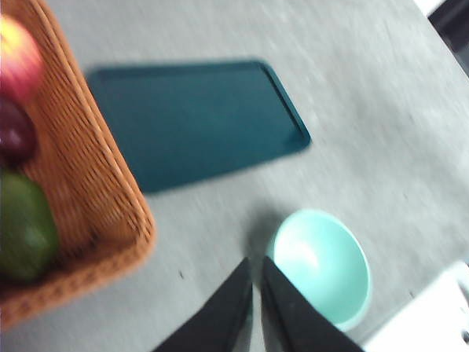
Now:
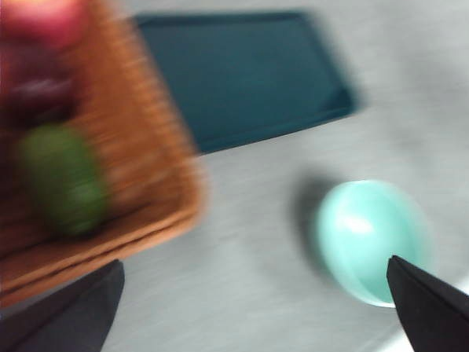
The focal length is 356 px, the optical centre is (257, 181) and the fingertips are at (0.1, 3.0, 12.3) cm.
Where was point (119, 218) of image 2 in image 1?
[67, 259]
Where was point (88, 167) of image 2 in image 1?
[43, 211]
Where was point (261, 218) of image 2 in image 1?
[216, 253]
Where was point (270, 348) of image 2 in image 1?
out of view
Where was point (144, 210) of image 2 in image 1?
[93, 252]
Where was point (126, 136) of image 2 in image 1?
[80, 180]
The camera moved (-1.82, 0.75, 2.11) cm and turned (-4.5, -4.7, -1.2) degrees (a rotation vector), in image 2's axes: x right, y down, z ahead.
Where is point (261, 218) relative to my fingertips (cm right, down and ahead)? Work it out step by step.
Same point in image 1: (216, 253)
Lens distortion: small, but the shift is too small to rely on once the turn is undone
Estimated depth ~ 35.9 cm
Right of the camera = (x - centre x) * depth / focal length = (261 - 257) * 35.9 / 356 = 0.4 cm
Down from the camera = (y - centre y) * depth / focal length = (218 - 181) * 35.9 / 356 = 3.7 cm
Offset = (right, down, depth) - fingertips = (0.4, 3.7, 35.9) - (0.1, 3.0, 12.3) = (0.3, 0.7, 23.6) cm
Between the fingers? no
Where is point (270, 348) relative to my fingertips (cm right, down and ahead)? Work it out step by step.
Same point in image 1: out of view, so can't triangulate
Estimated depth ~ 31.8 cm
Right of the camera = (x - centre x) * depth / focal length = (270 - 257) * 31.8 / 356 = 1.2 cm
Down from the camera = (y - centre y) * depth / focal length = (348 - 181) * 31.8 / 356 = 14.9 cm
Offset = (right, down, depth) - fingertips = (1.2, 14.9, 31.8) - (0.1, 3.0, 12.3) = (1.1, 11.9, 19.5) cm
Between the fingers? no
